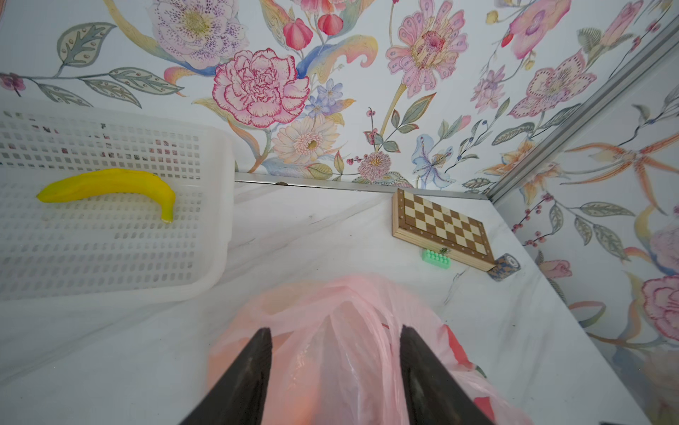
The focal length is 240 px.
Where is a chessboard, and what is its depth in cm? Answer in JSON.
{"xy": [428, 225], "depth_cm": 53.1}
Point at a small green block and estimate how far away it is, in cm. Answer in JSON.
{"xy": [432, 257], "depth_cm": 49.8}
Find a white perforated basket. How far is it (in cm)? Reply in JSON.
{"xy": [95, 251], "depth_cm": 31.3}
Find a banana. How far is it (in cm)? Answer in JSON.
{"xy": [111, 180], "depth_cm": 35.0}
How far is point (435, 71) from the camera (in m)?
0.459
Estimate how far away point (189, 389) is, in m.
0.269
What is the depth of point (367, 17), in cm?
36.9
